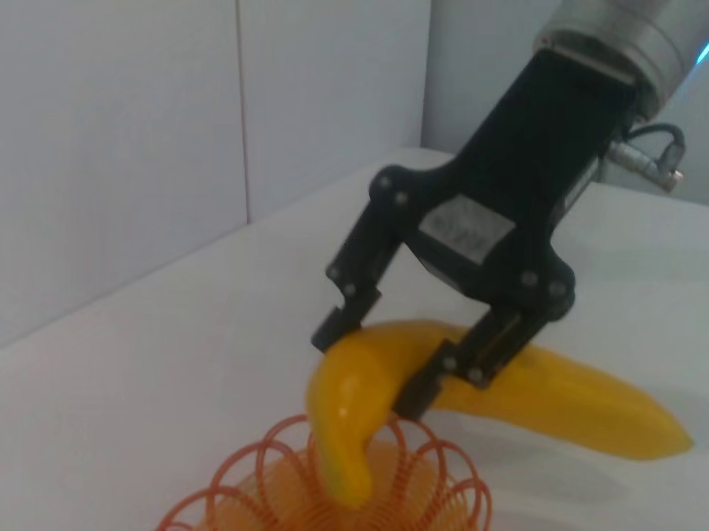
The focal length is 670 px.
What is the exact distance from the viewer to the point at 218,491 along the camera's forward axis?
308 millimetres

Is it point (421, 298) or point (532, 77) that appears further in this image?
point (421, 298)

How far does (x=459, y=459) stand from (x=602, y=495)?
7.9 centimetres

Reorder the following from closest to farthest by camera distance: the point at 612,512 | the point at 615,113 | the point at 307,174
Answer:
1. the point at 615,113
2. the point at 612,512
3. the point at 307,174

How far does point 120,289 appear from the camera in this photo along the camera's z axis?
56.4 cm

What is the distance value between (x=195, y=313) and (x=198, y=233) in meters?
0.115

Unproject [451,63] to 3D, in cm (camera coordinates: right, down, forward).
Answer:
(14.0, -27.5, 91.0)

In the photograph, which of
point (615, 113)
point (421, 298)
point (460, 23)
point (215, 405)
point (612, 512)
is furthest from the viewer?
point (460, 23)

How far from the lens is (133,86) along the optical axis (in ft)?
1.684

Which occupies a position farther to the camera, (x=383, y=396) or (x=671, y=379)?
(x=671, y=379)

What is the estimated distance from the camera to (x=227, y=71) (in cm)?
59.5

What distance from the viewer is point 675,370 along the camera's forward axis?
484mm

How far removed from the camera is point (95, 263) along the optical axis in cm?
53.2

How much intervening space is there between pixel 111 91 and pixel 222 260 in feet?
0.591

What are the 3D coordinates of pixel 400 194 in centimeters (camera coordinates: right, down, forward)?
(2.2, -3.0, 27.5)

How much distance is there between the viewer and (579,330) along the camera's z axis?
528 mm

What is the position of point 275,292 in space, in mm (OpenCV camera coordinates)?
(-60, 21, 567)

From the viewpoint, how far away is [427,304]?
0.556 metres

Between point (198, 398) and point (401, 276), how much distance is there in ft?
0.748

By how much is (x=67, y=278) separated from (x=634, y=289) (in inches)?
18.35

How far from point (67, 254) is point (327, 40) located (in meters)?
0.357

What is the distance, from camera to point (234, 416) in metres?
0.426
